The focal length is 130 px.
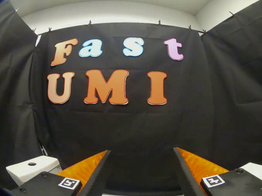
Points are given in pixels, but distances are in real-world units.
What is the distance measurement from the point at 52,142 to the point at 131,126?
0.993 metres

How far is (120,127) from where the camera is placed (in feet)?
3.584

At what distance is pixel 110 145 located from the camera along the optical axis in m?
1.079

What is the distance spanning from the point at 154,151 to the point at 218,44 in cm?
145.5

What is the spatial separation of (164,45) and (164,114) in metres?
0.831

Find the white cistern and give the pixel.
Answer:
(31, 168)

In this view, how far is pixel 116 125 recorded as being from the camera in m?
1.094

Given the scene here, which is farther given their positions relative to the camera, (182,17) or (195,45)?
(182,17)

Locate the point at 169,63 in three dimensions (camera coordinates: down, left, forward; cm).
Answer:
(-40.6, -38.4, 116.9)

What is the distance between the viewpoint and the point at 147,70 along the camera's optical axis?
1.154 metres

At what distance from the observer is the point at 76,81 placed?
1140mm

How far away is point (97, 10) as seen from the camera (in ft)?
5.554

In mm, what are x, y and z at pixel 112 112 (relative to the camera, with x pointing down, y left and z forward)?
(144, 164, 1103)

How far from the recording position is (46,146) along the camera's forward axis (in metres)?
1.136

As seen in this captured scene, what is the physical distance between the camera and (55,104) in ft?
3.712

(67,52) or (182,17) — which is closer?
(67,52)

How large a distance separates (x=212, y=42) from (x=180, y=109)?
0.987 meters

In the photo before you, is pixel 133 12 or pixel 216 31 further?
pixel 133 12
